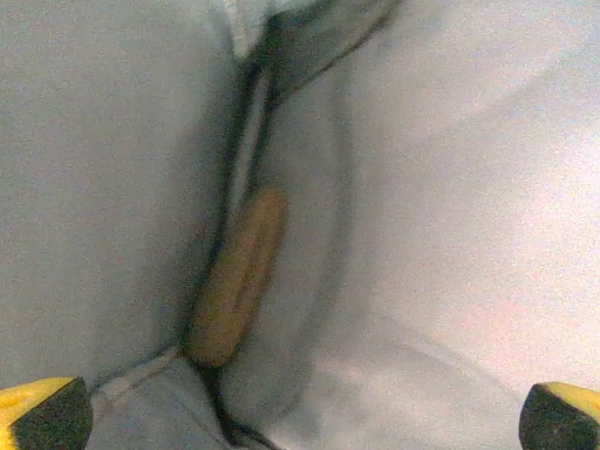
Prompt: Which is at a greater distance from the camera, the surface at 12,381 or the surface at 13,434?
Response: The surface at 12,381 is further away.

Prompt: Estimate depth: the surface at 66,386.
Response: Its depth is about 9 cm.

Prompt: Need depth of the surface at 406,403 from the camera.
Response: Somewhere near 21 cm.

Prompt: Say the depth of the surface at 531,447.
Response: Roughly 9 cm from the viewpoint.

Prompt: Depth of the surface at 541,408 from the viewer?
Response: Its depth is about 9 cm.

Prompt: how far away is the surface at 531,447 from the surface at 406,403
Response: The distance is about 13 cm.

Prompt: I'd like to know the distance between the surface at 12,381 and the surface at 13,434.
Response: Roughly 14 cm in a straight line.

